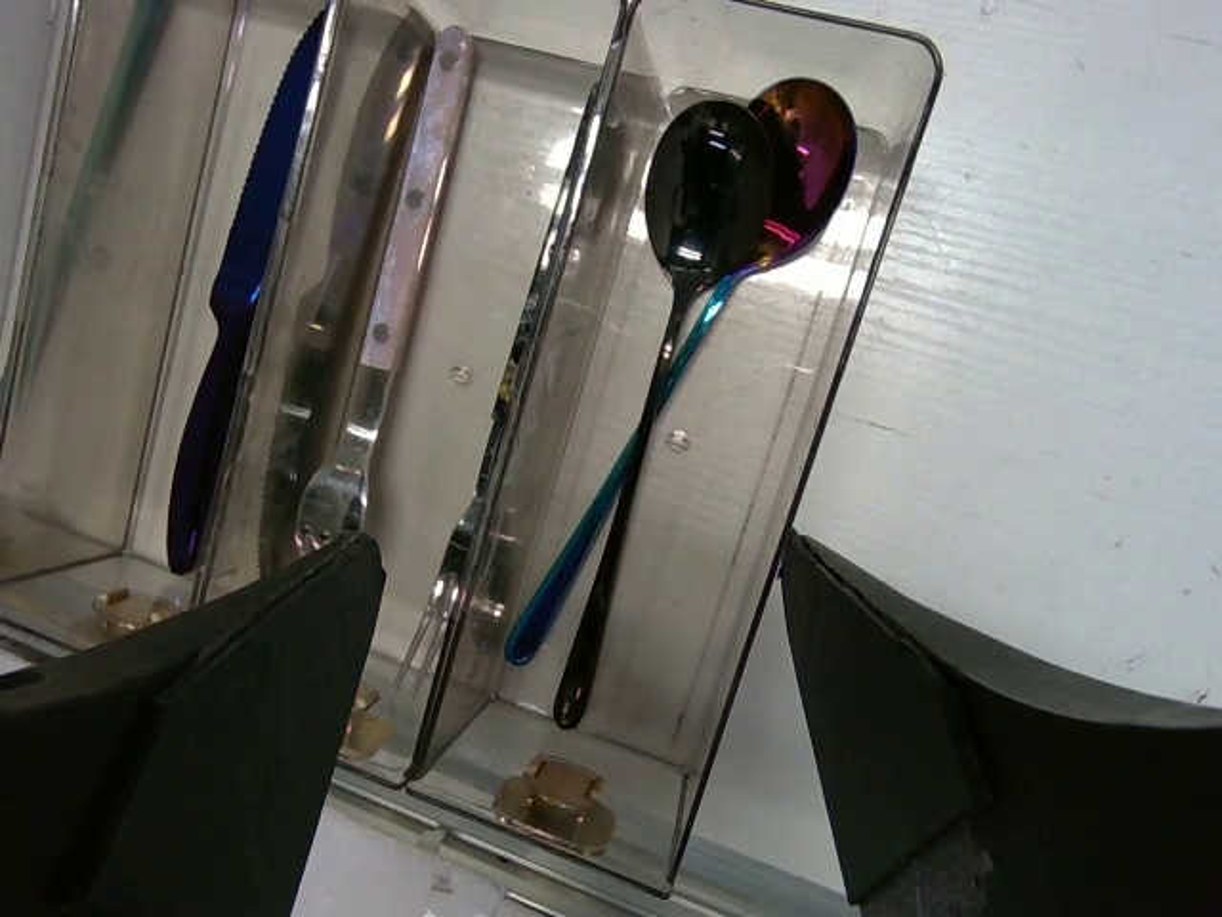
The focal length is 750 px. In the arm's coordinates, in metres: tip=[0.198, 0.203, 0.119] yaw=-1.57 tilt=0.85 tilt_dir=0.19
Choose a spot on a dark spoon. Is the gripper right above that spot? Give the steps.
Dark spoon: at (711, 172)
Going straight down, the gripper lands at: (657, 502)
Offset right in the image ≈ 0.019 m
Offset up in the image ≈ 0.098 m
Image right, in the arm's axes = (cos(yaw), sin(yaw)) = (cos(-1.57), sin(-1.57)) = (0.001, -1.000)
Image up, in the arm's axes = (-sin(yaw), cos(yaw)) = (1.000, 0.001)
Move = offset right × image right + offset up × image up = 0.019 × (0.001, -1.000) + 0.098 × (1.000, 0.001) = (0.098, -0.019) m
Goal = tip + move = (0.198, 0.203) + (0.098, -0.019) = (0.296, 0.184) m
Length of the move = √(0.098² + (-0.019)²) = 0.100 m
Lined up (within 0.02 m)? 0.100 ≥ 0.02, so no
